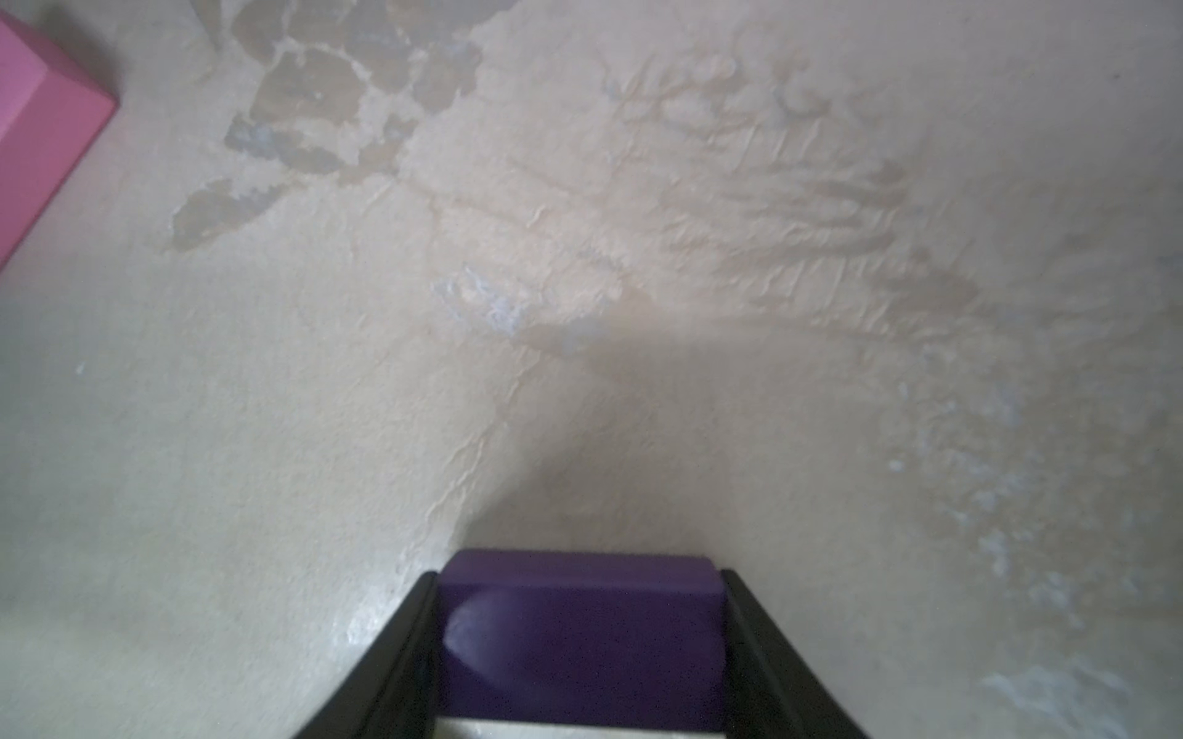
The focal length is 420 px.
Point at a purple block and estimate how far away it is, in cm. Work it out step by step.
Pixel: (585, 640)
Opposite edges: (443, 635), (724, 645)
Apparent size = √((724 − 443)² + (645 − 635)²) = 281 px
True size ≈ 5.7 cm
Depth = focal length × true size ÷ apparent size = 420 × 5.7 ÷ 281 = 8.5 cm
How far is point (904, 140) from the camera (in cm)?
9.9
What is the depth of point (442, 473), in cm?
10.5
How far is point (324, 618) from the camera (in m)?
0.106
